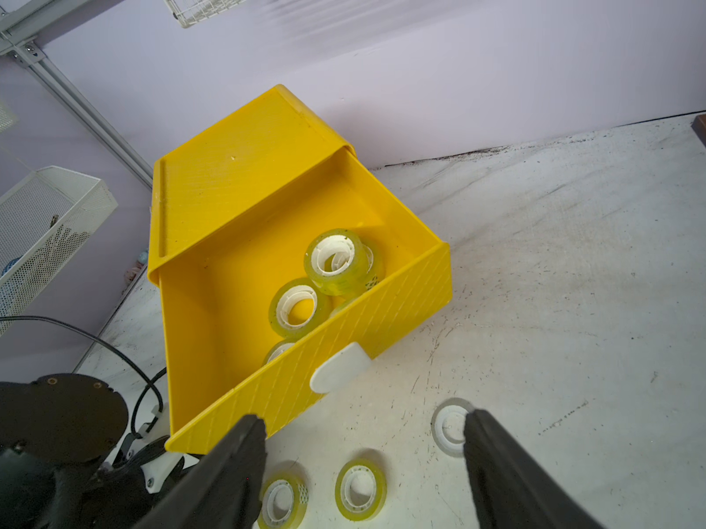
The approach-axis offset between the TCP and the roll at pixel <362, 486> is 11 centimetres.
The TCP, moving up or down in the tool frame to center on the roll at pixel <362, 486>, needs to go 23 centimetres down.
